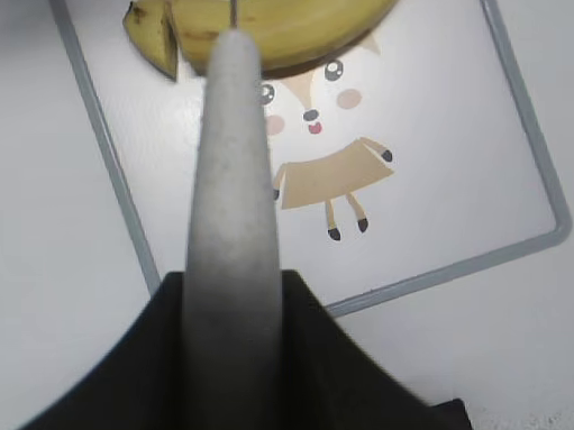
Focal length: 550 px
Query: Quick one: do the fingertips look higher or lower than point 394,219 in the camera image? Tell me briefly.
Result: In the camera image, the fingertips appear lower than point 394,219.
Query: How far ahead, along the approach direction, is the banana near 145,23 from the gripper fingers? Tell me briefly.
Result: Approximately 19.6 centimetres.
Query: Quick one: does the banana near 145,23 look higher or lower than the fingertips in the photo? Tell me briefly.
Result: The banana near 145,23 is higher in the photo.
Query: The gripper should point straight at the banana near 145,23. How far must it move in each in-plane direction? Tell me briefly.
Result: Translate 4.1 centimetres to the left and 4.0 centimetres up.
